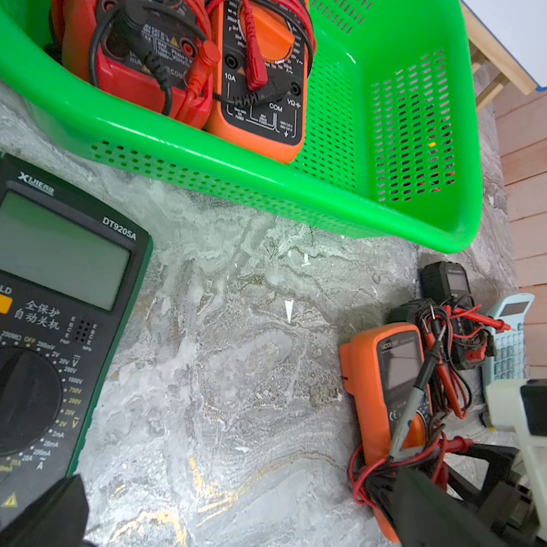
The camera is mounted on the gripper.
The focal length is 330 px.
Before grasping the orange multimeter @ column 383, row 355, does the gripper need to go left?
No
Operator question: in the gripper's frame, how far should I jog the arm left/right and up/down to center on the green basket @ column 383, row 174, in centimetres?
14.9 centimetres to the right and 4.3 centimetres up
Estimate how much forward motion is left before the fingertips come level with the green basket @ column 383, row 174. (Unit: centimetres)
29.6 centimetres
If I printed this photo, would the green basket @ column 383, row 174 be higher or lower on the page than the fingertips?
Higher
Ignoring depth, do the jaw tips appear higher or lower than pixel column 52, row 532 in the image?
Higher
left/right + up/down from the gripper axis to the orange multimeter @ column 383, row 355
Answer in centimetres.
12.2 centimetres to the right and 7.8 centimetres down
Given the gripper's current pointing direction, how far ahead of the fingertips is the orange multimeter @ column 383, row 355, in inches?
6.6 inches
